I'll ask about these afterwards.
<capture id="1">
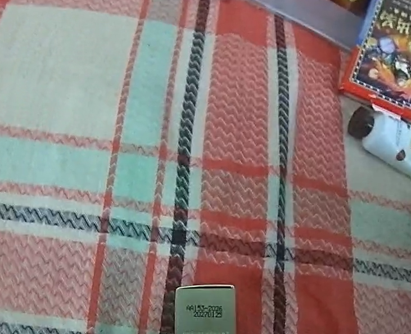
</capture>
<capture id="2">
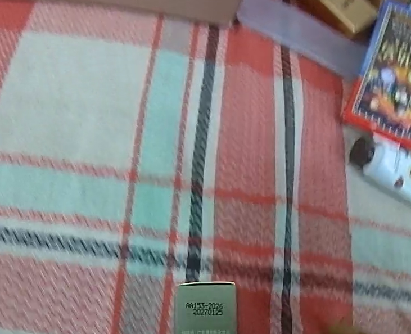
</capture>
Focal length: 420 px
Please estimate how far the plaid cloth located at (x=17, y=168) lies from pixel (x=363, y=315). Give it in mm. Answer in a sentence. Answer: From the plaid cloth located at (x=17, y=168) to pixel (x=363, y=315) it is 217 millimeters.
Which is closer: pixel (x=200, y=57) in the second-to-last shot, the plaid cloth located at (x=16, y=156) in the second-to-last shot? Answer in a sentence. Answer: Of the two, pixel (x=200, y=57) in the second-to-last shot and the plaid cloth located at (x=16, y=156) in the second-to-last shot, the one nearest the camera is the plaid cloth located at (x=16, y=156) in the second-to-last shot.
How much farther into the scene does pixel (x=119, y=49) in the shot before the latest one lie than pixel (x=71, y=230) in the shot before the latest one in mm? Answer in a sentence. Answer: Relative to the camera, pixel (x=119, y=49) in the shot before the latest one is deeper than pixel (x=71, y=230) in the shot before the latest one by 42 millimeters.
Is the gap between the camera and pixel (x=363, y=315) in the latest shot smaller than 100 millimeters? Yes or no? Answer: no
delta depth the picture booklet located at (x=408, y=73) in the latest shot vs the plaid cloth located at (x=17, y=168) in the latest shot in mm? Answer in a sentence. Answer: Relative to the plaid cloth located at (x=17, y=168) in the latest shot, the picture booklet located at (x=408, y=73) in the latest shot is further back by 64 millimeters.
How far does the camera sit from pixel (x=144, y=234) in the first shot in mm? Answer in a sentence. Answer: The depth of pixel (x=144, y=234) in the first shot is 183 millimeters.
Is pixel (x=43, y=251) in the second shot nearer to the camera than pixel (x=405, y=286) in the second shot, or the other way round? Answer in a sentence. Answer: Comparing how far pixel (x=405, y=286) in the second shot and pixel (x=43, y=251) in the second shot are from the camera, the nearer is pixel (x=43, y=251) in the second shot.
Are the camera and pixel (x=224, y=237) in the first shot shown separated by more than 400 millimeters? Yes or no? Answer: no
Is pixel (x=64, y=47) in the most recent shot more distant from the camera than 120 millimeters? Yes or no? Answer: yes
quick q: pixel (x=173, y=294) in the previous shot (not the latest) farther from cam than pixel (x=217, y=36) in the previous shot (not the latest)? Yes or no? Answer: no
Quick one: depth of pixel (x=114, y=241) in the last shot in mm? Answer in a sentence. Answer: Pixel (x=114, y=241) in the last shot sits 213 millimeters from the camera.
